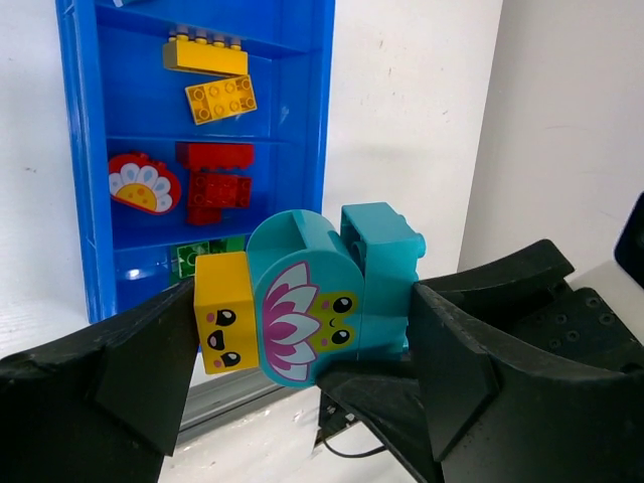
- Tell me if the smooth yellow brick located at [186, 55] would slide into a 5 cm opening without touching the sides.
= yes
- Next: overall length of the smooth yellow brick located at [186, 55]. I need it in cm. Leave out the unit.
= 6.9
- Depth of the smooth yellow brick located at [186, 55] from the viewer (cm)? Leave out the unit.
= 31.3
